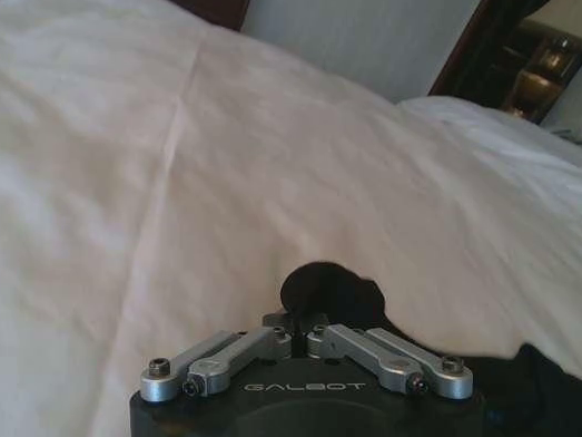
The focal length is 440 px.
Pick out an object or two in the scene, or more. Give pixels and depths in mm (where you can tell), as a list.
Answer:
- shirt (533,392)
- duvet (132,170): 325 mm

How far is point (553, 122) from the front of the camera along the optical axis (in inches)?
90.08

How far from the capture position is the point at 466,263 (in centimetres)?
44.8

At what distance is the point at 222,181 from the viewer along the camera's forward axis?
14.69 inches

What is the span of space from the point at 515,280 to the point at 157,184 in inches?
14.66

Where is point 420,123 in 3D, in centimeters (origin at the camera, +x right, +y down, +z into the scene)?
(33.2, -24.5, 115.0)

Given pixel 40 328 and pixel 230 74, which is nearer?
pixel 40 328

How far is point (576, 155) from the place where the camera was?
3.733ft

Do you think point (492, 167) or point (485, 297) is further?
point (492, 167)

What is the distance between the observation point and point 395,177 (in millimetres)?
593

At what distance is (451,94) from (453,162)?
2832 millimetres

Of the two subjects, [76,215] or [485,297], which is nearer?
[76,215]

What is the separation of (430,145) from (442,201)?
26.6cm

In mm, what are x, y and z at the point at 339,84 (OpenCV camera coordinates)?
(124, -341, 1125)

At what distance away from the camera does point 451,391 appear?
0.126 m

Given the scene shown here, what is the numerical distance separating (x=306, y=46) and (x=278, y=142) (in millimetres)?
2824

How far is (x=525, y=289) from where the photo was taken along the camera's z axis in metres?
0.457

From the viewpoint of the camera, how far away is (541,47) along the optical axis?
2207mm
